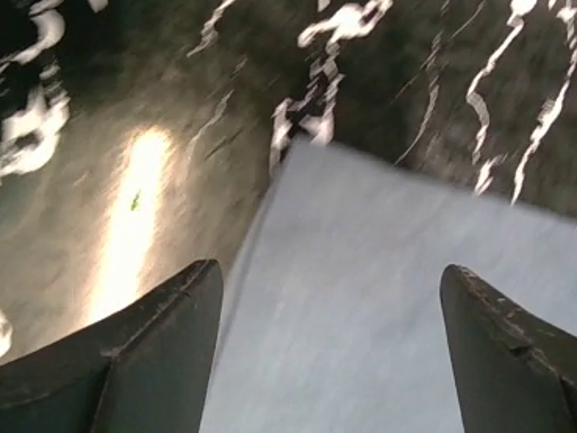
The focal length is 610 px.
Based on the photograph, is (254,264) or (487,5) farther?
(254,264)

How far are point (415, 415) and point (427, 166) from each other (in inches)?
3.62

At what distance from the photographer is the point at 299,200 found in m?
0.205

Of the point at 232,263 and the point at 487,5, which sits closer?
the point at 487,5

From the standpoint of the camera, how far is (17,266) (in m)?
0.213

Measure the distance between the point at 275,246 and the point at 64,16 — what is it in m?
0.098

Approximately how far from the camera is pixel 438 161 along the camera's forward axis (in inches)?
7.88

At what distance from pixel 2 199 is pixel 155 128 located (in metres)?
0.056

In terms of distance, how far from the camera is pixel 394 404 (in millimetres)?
221

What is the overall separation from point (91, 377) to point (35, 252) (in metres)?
0.141

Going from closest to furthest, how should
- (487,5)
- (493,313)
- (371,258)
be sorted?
(493,313) → (487,5) → (371,258)

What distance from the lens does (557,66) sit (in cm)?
19.2

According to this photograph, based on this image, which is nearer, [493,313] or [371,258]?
[493,313]

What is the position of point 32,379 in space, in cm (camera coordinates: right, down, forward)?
(-3.3, 2.1, 8.1)

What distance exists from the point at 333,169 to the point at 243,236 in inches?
1.50

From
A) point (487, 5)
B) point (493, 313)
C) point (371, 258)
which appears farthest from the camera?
point (371, 258)

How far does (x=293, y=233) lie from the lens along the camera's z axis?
0.680 feet

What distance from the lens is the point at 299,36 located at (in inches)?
7.56

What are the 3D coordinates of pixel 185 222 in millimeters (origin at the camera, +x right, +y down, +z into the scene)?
(-34, 2, 207)

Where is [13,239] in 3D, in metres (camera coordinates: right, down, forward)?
(-0.091, 0.008, 0.210)

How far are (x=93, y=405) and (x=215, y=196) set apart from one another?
0.423ft

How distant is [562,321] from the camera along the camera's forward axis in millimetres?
212

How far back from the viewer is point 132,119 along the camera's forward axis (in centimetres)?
20.0
